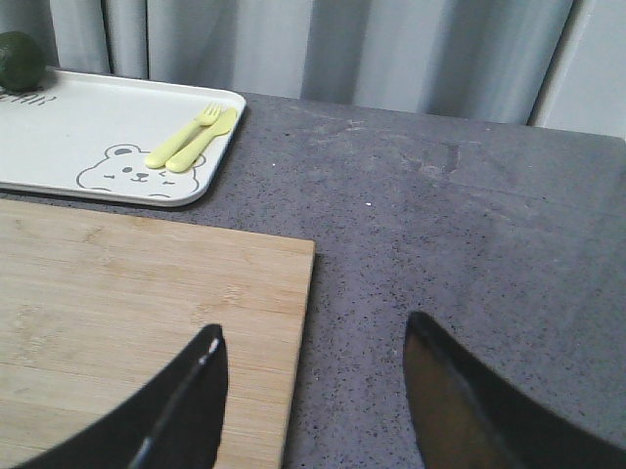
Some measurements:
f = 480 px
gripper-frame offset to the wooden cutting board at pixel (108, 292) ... 144 mm to the left, 92 mm down, 198 mm forward
